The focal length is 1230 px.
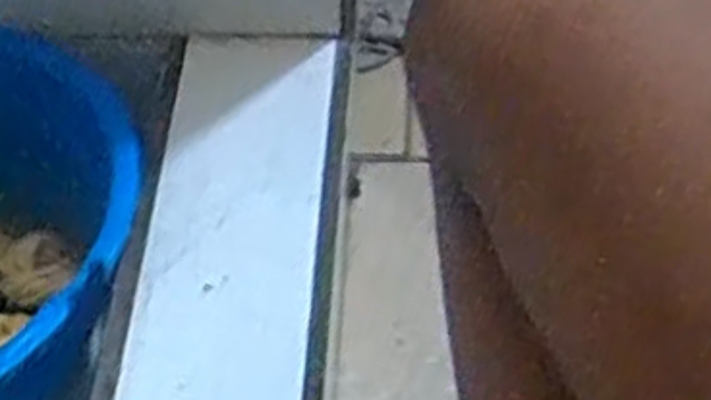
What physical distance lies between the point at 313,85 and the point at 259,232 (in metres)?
0.113

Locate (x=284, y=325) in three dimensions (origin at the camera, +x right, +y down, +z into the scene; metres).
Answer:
(-0.035, 0.062, 0.613)

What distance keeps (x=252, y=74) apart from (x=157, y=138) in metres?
0.102

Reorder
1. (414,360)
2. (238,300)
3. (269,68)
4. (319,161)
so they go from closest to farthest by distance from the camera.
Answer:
(238,300), (319,161), (269,68), (414,360)

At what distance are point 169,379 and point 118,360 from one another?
1.05 inches

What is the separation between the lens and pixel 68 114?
70.0 cm

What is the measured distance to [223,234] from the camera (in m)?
0.646

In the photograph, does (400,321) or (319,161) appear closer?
(319,161)

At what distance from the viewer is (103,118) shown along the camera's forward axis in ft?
2.247

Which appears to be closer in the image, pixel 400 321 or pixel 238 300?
pixel 238 300

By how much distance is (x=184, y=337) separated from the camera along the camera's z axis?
0.593 meters

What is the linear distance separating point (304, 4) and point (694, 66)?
36.0 cm

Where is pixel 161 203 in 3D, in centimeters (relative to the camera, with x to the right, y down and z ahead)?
(-10.2, 0.2, 64.6)

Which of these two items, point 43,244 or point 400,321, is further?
point 400,321

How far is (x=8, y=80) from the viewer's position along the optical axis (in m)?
0.704

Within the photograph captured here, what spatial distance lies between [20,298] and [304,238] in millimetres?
185

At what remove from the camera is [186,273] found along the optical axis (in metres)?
0.624

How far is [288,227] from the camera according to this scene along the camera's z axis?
0.652m

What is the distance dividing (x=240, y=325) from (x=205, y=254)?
1.95 inches

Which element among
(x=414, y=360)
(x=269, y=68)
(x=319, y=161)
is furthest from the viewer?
(x=414, y=360)

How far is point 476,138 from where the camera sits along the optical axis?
1.410 feet

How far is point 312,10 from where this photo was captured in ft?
2.378

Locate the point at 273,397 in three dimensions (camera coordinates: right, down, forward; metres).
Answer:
(-0.039, 0.094, 0.584)
